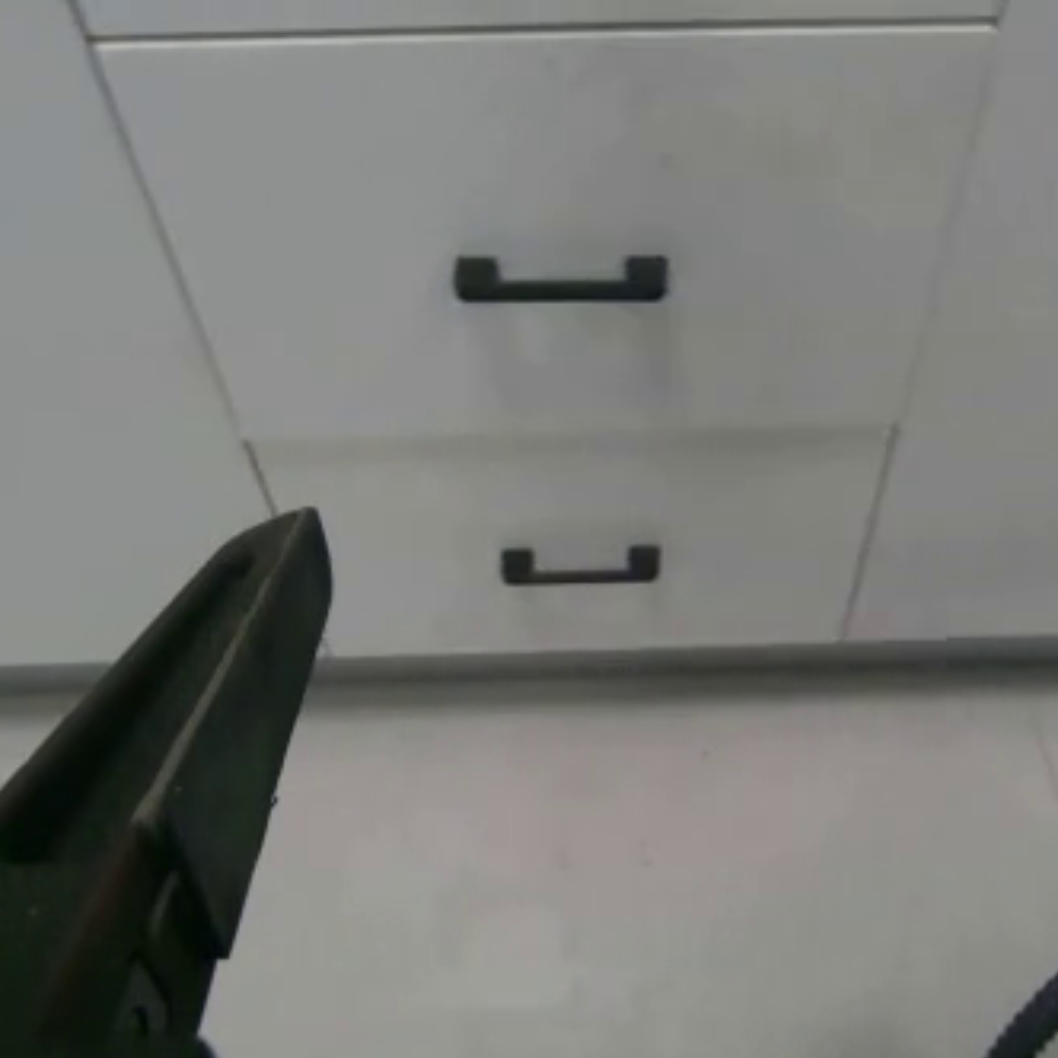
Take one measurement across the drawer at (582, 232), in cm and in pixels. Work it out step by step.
Real size ≈ 36.6 cm
Opposite edges: (172, 243), (943, 223)
Size in the image = √((943 - 172)² + (243 - 223)²) = 771 px
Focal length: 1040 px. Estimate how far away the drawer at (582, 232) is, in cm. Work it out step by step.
Distance from the camera = focal length · real size / size in the image = 1040 · 36.6 / 771 = 49.4 cm
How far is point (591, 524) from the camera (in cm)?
65.0
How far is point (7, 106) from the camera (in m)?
0.435
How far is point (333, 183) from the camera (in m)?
0.465
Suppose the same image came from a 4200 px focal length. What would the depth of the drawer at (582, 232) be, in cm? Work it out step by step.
Distance from the camera = focal length · real size / size in the image = 4200 · 36.6 / 771 = 199.4 cm
